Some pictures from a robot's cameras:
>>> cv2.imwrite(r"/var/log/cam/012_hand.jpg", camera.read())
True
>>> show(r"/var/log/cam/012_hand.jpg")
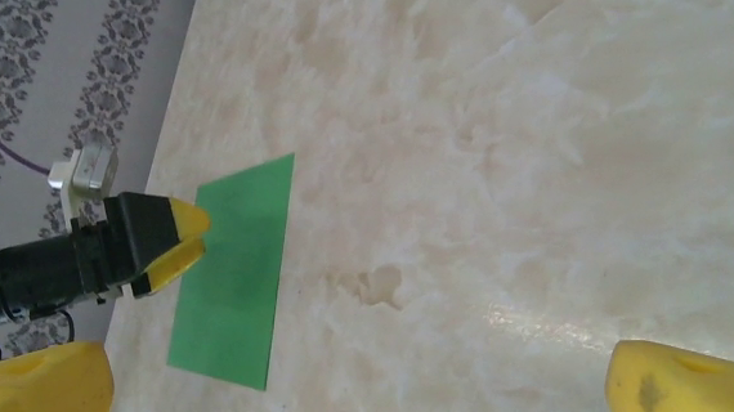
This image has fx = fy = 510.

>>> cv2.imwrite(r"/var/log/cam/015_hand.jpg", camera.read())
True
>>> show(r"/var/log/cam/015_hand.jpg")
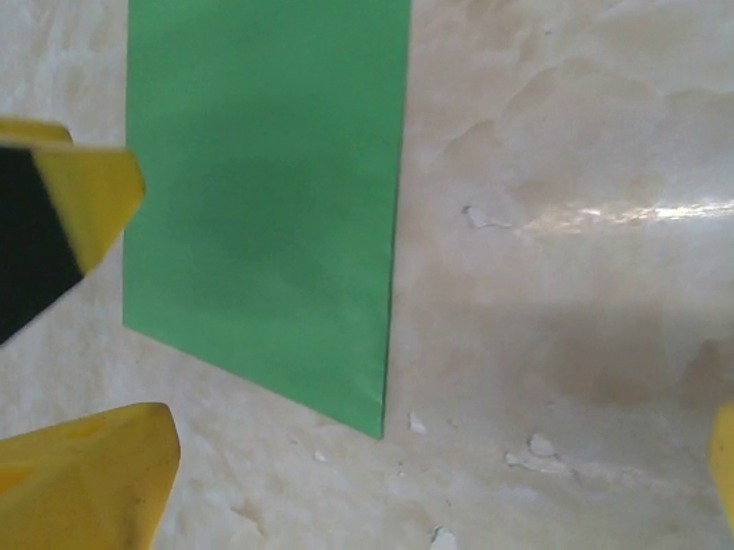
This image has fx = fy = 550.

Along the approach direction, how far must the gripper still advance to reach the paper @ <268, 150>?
Around 6.0in
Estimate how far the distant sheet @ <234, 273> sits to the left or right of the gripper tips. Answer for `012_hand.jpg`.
4.5in to the left
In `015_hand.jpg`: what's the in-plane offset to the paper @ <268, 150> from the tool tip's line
2.9in to the left and 0.0in up
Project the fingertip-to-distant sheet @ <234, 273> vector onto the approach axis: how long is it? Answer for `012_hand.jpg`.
Around 12.5in
